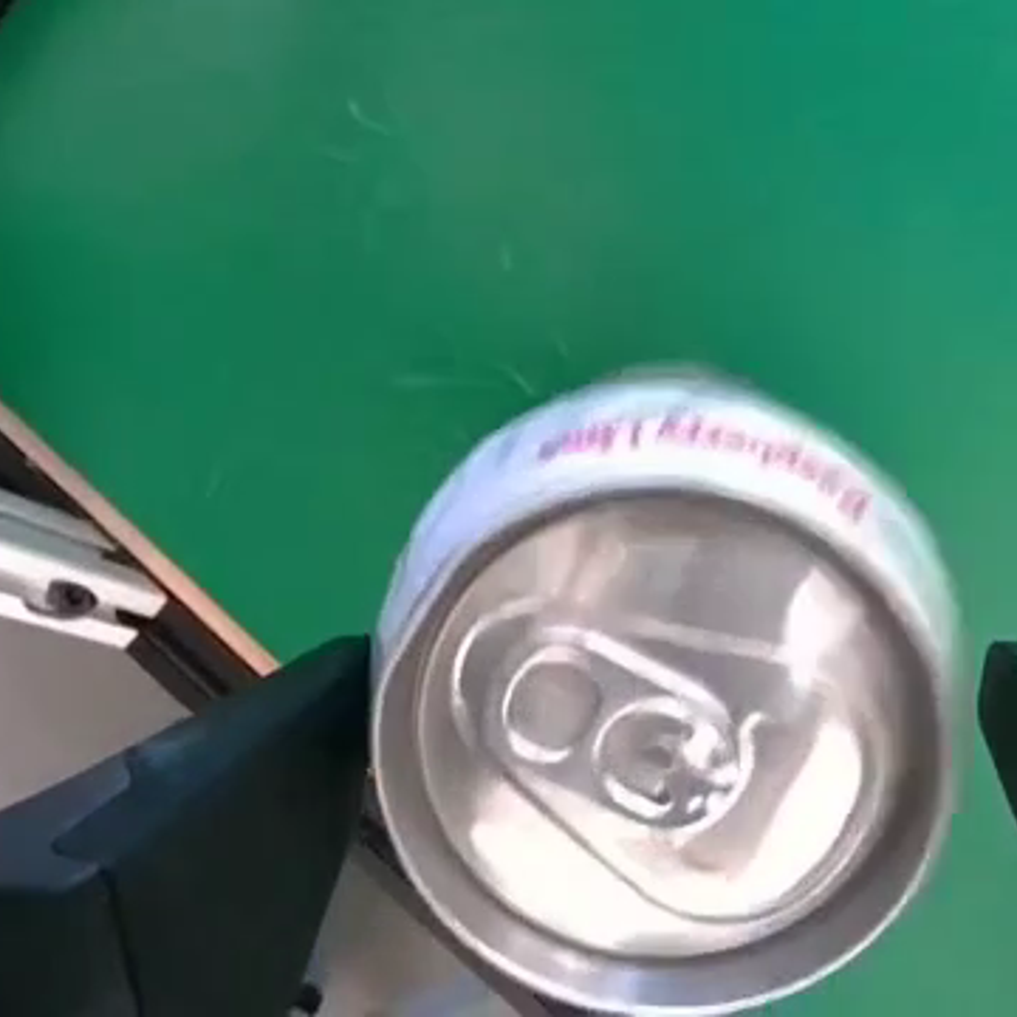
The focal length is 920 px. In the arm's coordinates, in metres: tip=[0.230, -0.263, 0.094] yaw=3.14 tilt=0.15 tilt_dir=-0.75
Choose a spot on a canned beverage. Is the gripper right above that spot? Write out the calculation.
Canned beverage: pixel (662, 724)
Going straight down, the gripper lands at: (683, 678)
Offset right in the picture ~ -0.001 m
Offset up in the picture ~ 0.003 m
Picture right, in the arm's axes = (cos(yaw), sin(yaw)) = (cos(3.14), sin(3.14)) = (-1.000, 0.002)
Picture up, in the arm's axes = (-sin(yaw), cos(yaw)) = (-0.002, -1.000)
Move = offset right * picture right + offset up * picture up = -0.001 * (-1.000, 0.002) + 0.003 * (-0.002, -1.000) = (0.001, -0.003) m
Goal = tip + move = (0.230, -0.263) + (0.001, -0.003) = (0.231, -0.266) m
Distance to move = sqrt(0.001**2 + (-0.003)**2) = 0.003 m
Lined up (within 0.02 m)? 0.003 < 0.02, so yes
